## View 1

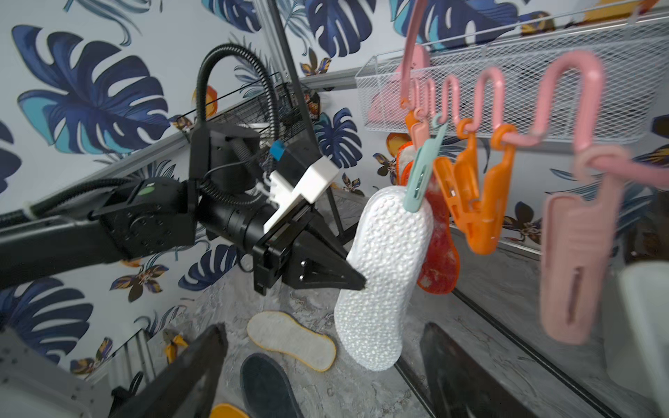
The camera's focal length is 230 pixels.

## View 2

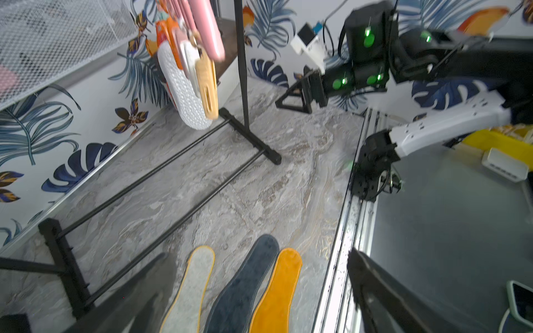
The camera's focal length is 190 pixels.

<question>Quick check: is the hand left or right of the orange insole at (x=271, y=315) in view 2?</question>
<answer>left</answer>
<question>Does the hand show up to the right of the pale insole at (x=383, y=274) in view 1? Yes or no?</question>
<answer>no</answer>
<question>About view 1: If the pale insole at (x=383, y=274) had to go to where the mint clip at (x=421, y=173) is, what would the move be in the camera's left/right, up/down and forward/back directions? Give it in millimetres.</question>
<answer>right by 17, then up by 90, then back by 53</answer>
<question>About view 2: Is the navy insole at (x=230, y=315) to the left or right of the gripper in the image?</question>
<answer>left</answer>
